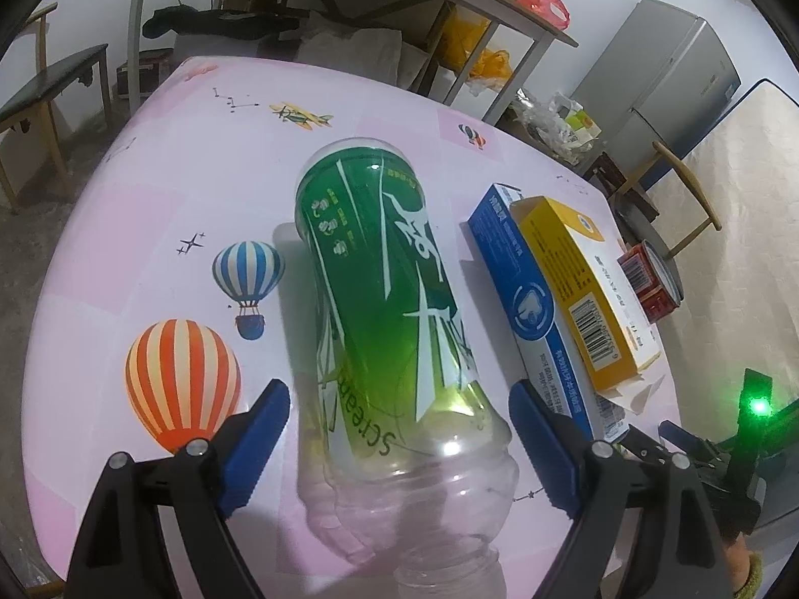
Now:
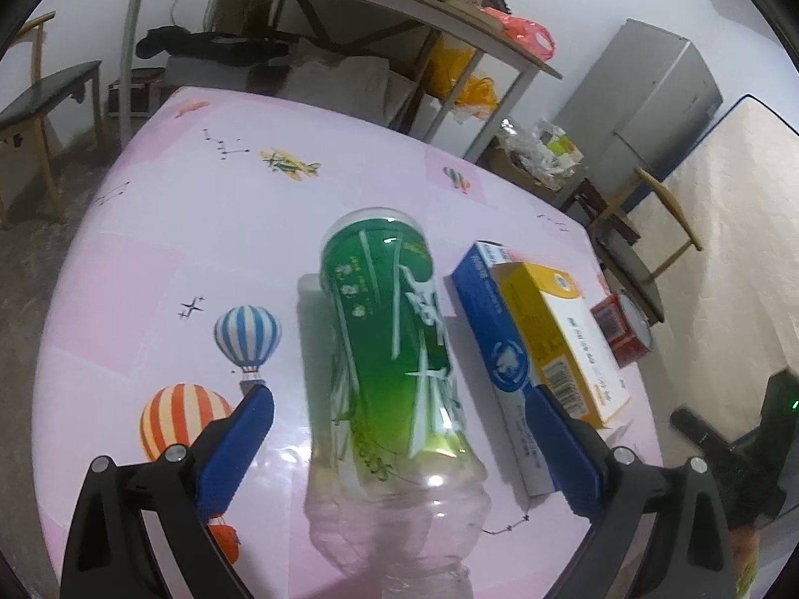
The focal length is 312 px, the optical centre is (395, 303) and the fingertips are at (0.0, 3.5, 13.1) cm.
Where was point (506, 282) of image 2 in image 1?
[525, 220]
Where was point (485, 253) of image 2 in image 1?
[503, 195]
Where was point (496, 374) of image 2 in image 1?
[518, 321]
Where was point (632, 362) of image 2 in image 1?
[657, 319]
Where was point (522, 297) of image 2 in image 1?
[544, 233]
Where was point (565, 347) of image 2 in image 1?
[593, 284]
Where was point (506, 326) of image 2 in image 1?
[527, 268]
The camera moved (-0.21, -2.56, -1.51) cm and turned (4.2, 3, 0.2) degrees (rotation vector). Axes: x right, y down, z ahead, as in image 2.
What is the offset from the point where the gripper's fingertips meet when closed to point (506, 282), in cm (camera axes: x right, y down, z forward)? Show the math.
Same point in image 1: (525, 220)
Lens distortion: too large to triangulate
Depth by eye ~ 20.3 cm
Right of the camera ~ 7.5 cm
Down from the camera ~ -1.4 cm
From the fingertips = (right, down, depth) - fingertips = (7.5, -1.4, 20.3) - (0.0, 3.5, 13.1) = (7.5, -4.9, 7.2) cm
If I closed now, would that point be between the fingertips? no
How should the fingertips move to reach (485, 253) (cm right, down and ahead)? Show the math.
Same point in image 1: (503, 195)
Lens distortion: too large to triangulate
Depth by eye ~ 23.8 cm
Right of the camera ~ 7.1 cm
Down from the camera ~ -4.0 cm
From the fingertips = (right, down, depth) - fingertips = (7.1, -4.0, 23.8) - (0.0, 3.5, 13.1) = (7.1, -7.5, 10.7) cm
If I closed now, would that point be between the fingertips? no
